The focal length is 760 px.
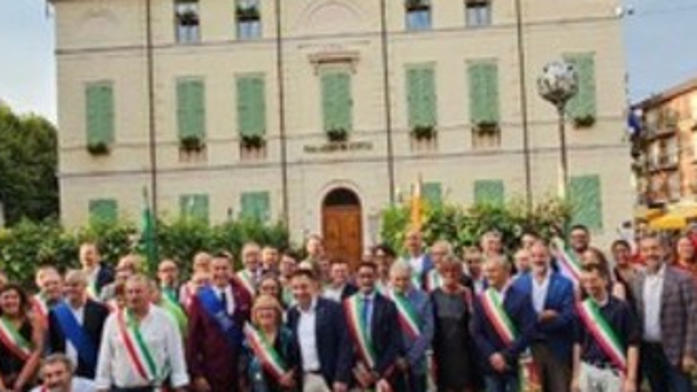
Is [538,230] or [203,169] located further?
[203,169]

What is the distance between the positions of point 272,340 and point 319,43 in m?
23.0

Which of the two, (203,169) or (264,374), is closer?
(264,374)

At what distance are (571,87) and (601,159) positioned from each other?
13849 millimetres

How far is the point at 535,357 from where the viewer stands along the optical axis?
22.5 feet

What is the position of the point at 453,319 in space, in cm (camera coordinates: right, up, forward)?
(99, -116, 714)

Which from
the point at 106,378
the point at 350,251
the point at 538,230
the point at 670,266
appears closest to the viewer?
the point at 106,378

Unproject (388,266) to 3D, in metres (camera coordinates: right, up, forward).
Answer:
(0.43, -0.76, 8.15)

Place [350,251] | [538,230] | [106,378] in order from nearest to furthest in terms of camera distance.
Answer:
[106,378] → [538,230] → [350,251]

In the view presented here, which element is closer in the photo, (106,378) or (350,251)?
(106,378)

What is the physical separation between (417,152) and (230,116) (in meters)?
7.07

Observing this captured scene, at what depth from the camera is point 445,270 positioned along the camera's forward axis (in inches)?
295

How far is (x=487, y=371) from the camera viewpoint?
6.82m

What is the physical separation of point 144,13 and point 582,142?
660 inches

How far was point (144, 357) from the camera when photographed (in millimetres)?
5941

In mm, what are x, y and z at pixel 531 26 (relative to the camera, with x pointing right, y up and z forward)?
(6702, 6179, 28177)

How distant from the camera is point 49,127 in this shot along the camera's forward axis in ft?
153

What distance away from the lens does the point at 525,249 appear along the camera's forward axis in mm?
7166

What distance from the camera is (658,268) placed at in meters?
6.98

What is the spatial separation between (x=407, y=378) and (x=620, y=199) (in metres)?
22.2

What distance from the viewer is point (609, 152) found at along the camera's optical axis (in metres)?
27.1

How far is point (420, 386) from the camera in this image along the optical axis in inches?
276

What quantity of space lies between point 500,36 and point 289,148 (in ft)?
28.8
